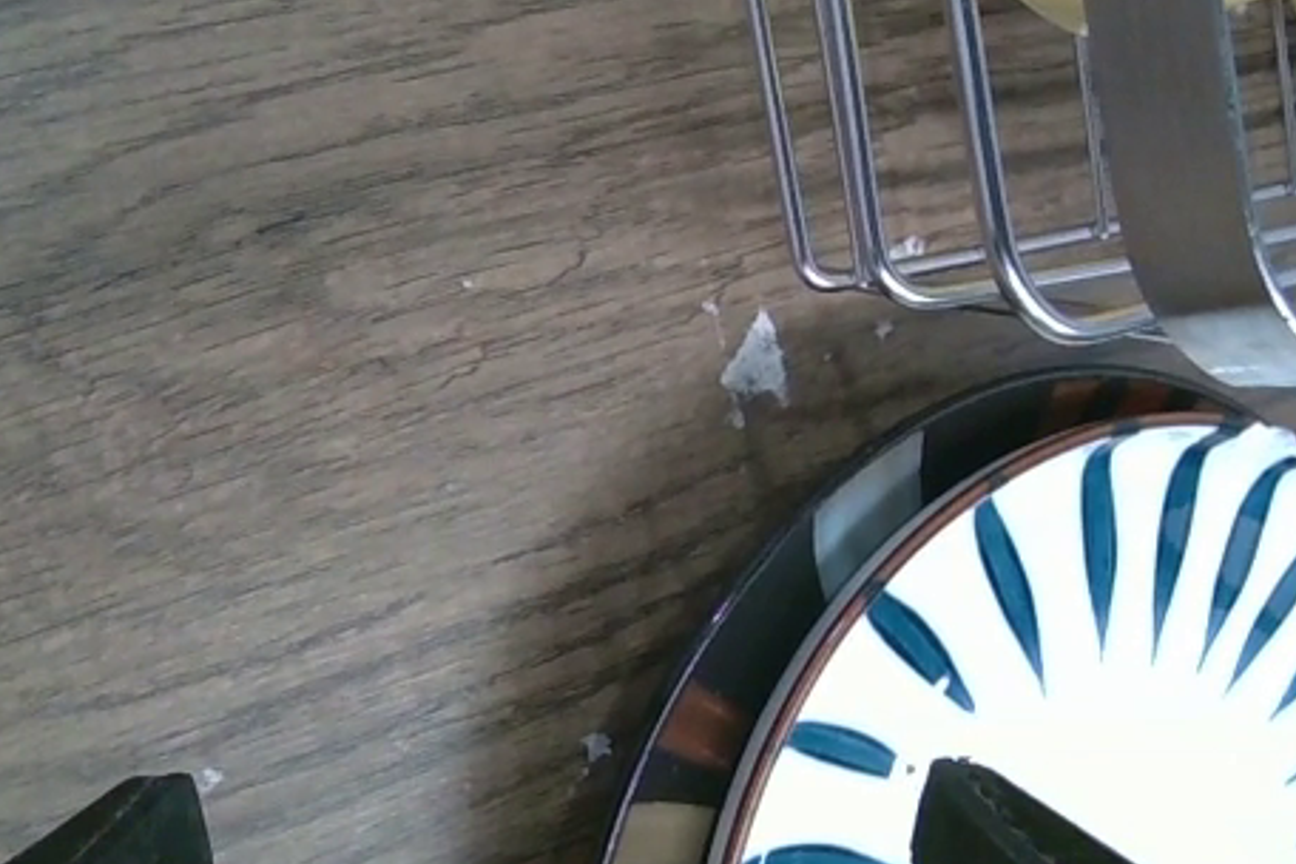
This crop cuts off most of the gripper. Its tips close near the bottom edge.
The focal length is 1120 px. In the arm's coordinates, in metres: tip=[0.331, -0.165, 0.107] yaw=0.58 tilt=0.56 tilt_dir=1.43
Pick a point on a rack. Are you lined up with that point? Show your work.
Rack: pixel (1215, 237)
Spot straight below the gripper: (335, 631)
Error right in the image ≈ 0.061 m
Error up in the image ≈ 0.052 m
Image right, in the arm's axes = (cos(yaw), sin(yaw)) = (cos(0.58), sin(0.58)) = (0.836, 0.548)
Image up, in the arm's axes = (-sin(yaw), cos(yaw)) = (-0.548, 0.836)
Move = error right · image right + error up · image up = 0.061 · (0.836, 0.548) + 0.052 · (-0.548, 0.836) = (0.022, 0.077) m
Goal = tip + move = (0.331, -0.165) + (0.022, 0.077) = (0.353, -0.088) m
Distance to move = √(0.022² + 0.077²) = 0.080 m
Lined up (within 0.02 m)? 0.080 ≥ 0.02, so no
